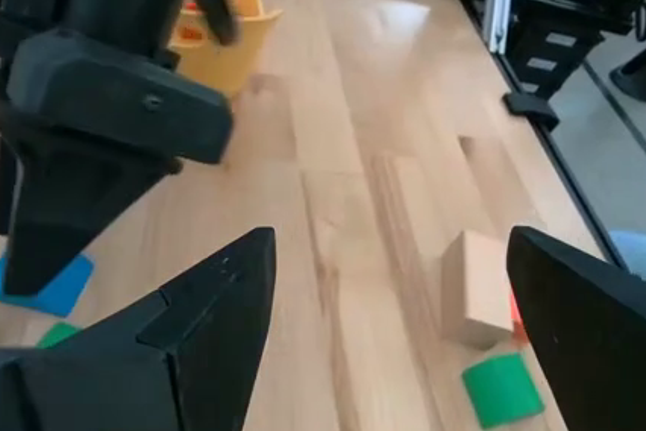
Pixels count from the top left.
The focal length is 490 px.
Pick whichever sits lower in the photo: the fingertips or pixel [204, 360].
In the photo, pixel [204, 360] appears lower than the fingertips.
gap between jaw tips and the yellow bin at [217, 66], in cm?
The gap is 22.2 centimeters.
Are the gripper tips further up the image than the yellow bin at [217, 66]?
No.
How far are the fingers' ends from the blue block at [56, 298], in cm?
approx 18.8 centimeters
